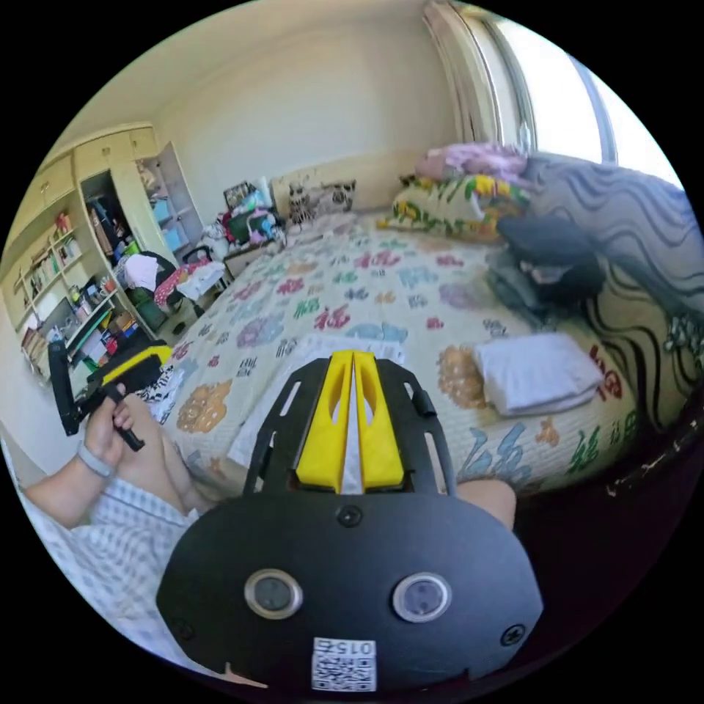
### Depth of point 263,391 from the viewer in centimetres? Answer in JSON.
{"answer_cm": 50.7}

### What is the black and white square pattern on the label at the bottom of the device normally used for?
It is scanned with a camera to read stored information, such as an identification code.

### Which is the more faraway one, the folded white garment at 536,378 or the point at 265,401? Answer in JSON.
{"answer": "point at 265,401"}

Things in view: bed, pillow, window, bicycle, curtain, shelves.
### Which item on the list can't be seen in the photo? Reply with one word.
Bicycle

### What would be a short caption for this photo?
Folding laundry in a cluttered bedroom

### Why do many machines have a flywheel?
A flywheel stores rotational energy and helps keep the machine's speed steady.

